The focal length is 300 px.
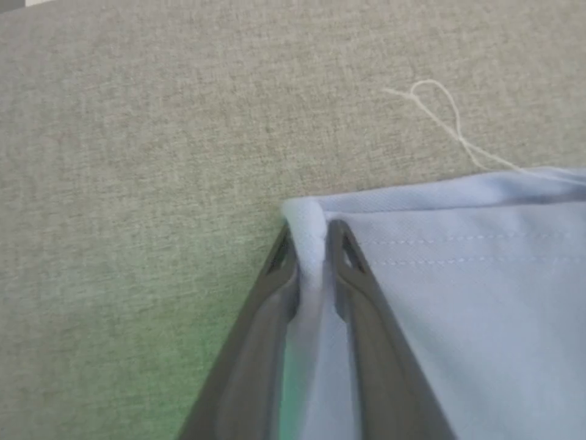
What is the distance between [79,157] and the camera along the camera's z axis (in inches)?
4.54

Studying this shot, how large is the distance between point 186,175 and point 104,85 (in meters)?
0.049

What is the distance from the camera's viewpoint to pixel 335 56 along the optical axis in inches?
4.68

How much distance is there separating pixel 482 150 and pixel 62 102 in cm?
17.0

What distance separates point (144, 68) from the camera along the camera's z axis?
0.118 m

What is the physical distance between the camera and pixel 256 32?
119 mm

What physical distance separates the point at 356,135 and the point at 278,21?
58 mm

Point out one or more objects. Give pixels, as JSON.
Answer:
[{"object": "garment", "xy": [525, 294]}, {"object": "loose white thread", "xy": [447, 115]}]

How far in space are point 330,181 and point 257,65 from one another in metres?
0.056

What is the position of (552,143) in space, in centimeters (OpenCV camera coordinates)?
(10.8, -3.2, 11.6)

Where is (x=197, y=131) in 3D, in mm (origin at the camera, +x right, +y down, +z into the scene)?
(-38, -35, 118)

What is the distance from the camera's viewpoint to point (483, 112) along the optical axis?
0.385 ft

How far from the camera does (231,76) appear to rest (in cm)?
11.9

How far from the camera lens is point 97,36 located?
0.118m

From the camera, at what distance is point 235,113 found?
11.8 centimetres
